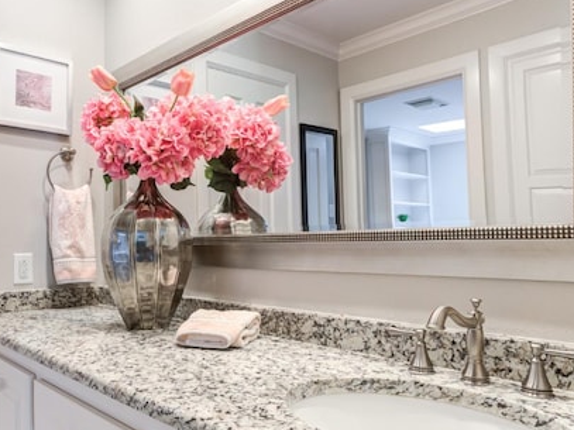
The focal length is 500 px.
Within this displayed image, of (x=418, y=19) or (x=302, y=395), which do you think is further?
(x=418, y=19)

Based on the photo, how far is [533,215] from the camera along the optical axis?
892 mm

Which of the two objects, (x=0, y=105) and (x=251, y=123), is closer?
(x=251, y=123)

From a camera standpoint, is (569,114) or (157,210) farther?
(157,210)

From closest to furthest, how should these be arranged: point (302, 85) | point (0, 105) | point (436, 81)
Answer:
point (436, 81) → point (302, 85) → point (0, 105)

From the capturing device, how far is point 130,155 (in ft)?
4.01

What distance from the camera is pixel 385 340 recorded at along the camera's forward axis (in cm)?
104

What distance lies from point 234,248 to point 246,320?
0.33m

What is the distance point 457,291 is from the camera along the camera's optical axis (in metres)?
0.98

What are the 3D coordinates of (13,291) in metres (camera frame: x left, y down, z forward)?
(0.97, 0.27, 1.64)

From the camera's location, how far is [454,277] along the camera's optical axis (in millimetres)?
984

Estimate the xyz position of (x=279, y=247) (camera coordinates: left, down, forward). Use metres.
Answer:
(0.02, 0.09, 1.31)

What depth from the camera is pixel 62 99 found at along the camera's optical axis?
71.8 inches

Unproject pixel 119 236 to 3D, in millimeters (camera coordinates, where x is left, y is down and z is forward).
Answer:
(453, 57, 1294)

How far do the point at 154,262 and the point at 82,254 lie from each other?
600 millimetres

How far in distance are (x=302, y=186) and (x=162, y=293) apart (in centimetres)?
48

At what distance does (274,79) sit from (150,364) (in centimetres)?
80

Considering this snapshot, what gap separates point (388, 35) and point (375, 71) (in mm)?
73

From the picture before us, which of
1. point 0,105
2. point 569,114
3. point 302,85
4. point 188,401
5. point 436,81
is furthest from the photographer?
point 0,105

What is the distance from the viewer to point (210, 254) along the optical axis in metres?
1.52

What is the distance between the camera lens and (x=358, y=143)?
3.75 ft

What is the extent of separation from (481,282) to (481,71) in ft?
1.26

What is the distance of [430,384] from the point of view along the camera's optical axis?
84cm
